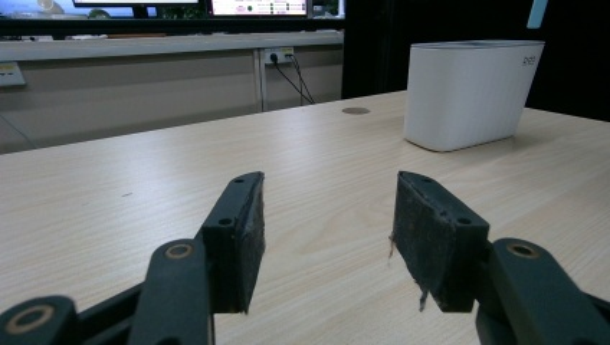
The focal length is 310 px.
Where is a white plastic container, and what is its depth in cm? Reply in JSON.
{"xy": [471, 75], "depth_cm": 31.6}
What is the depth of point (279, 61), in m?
1.652
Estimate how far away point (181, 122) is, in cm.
152.9
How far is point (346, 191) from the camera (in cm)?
27.7
